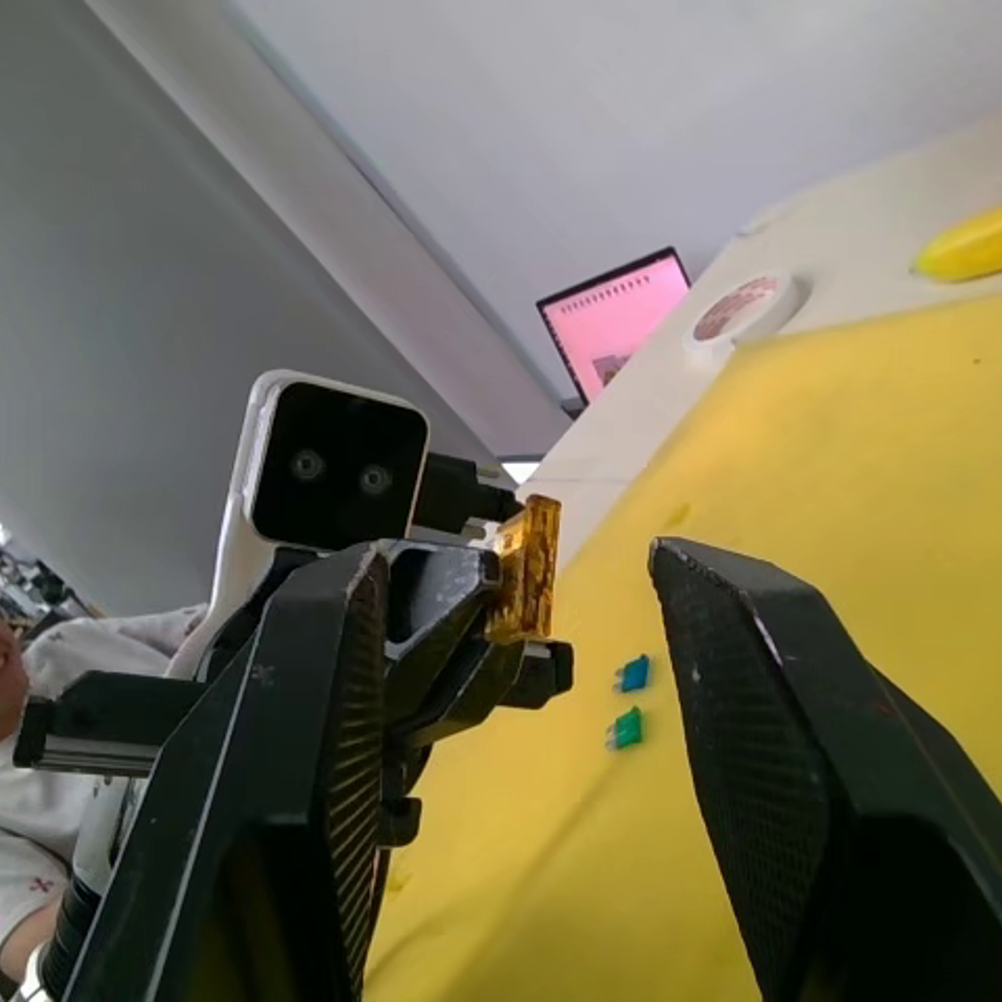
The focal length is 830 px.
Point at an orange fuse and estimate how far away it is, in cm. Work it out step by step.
Location: (527, 566)
Opposite edges: (517, 639), (531, 498)
Apparent span = sqrt((531 - 517)^2 + (639 - 498)^2) = 142 px
Physical span: about 1.9 cm
Distance from the camera = focal length * physical span / apparent span = 830 * 1.9 / 142 = 11.1 cm
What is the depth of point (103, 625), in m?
1.063
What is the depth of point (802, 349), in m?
0.536
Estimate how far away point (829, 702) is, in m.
0.066
